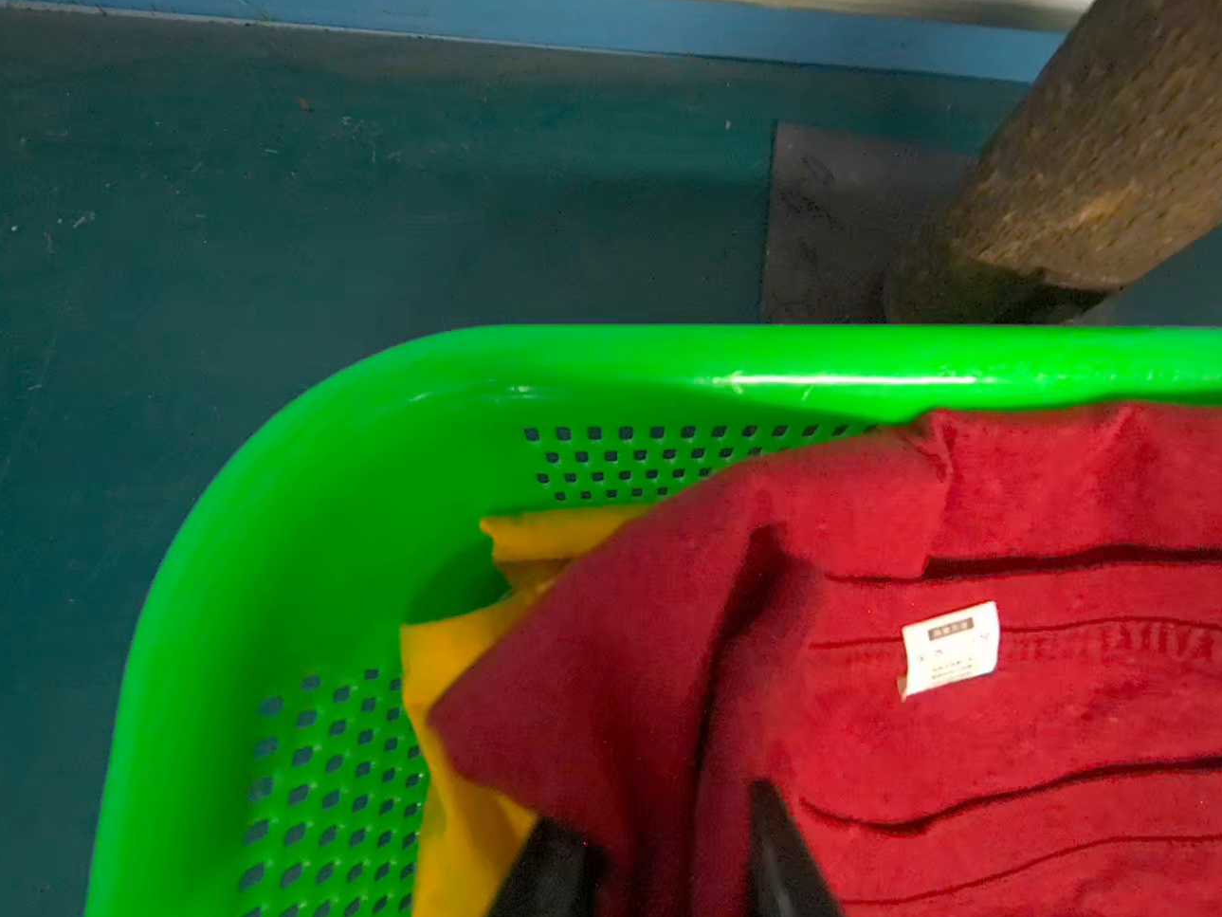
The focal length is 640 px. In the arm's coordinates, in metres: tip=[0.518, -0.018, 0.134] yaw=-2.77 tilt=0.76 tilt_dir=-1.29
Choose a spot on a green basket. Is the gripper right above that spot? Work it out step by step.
Green basket: at (258, 828)
Going straight down, the gripper lands at: (672, 765)
Gap right in the image ≈ -0.080 m
Gap up in the image ≈ -0.019 m
Image right, in the arm's axes = (cos(yaw), sin(yaw)) = (cos(-2.77), sin(-2.77)) = (-0.932, -0.363)
Image up, in the arm's axes = (-sin(yaw), cos(yaw)) = (0.363, -0.932)
Move = gap right × image right + gap up × image up = -0.080 × (-0.932, -0.363) + (-0.019) × (0.363, -0.932) = (0.068, 0.047) m
Goal = tip + move = (0.518, -0.018) + (0.068, 0.047) = (0.586, 0.029) m
Distance to move = √(0.068² + 0.047²) = 0.083 m
Lined up (within 0.02 m)? 0.083 ≥ 0.02, so no
